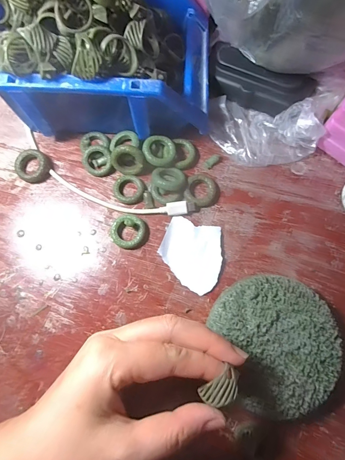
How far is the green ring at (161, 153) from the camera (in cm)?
27.3
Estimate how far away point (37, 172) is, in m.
0.271
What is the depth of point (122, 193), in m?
0.271
